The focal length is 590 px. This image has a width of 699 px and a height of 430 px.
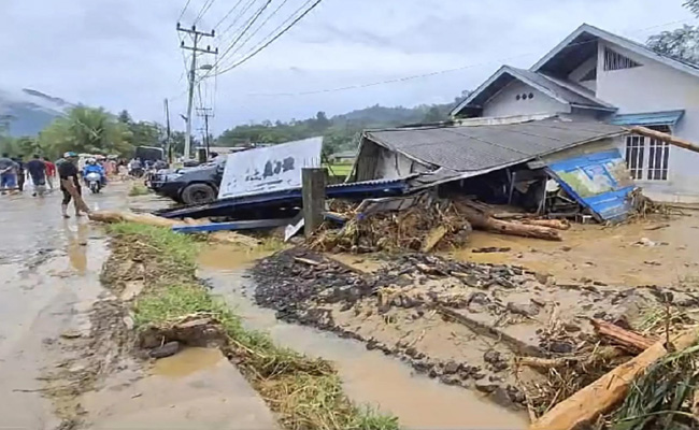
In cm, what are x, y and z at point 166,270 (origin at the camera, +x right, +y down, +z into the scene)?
(-250, 75, 802)

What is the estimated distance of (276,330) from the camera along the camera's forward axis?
605 centimetres

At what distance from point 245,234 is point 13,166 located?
16.1 m

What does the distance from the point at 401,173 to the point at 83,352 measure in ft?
29.0

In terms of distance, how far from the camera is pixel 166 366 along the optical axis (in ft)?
14.9

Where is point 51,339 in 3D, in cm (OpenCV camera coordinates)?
(-269, 112, 531)

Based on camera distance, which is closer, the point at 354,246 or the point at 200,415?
the point at 200,415

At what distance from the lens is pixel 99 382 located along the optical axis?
426cm

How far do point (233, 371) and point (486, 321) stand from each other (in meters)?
2.35

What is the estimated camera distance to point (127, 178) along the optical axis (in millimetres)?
33625

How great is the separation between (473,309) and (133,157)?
152ft

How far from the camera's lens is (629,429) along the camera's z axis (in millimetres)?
3178

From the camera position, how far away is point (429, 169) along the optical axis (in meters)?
10.7

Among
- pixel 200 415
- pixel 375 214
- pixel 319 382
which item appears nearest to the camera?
pixel 200 415

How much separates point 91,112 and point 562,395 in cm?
5169

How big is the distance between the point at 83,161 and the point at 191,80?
7992 mm

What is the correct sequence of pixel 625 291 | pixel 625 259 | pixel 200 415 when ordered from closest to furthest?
pixel 200 415, pixel 625 291, pixel 625 259

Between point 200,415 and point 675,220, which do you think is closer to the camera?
point 200,415

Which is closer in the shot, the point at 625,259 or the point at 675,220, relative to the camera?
the point at 625,259

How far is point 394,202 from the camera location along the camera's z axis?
33.6ft

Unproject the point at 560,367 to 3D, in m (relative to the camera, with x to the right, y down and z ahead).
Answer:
(1.56, 1.12, 4.36)

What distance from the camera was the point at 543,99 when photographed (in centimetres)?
1745

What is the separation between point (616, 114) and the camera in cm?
1644
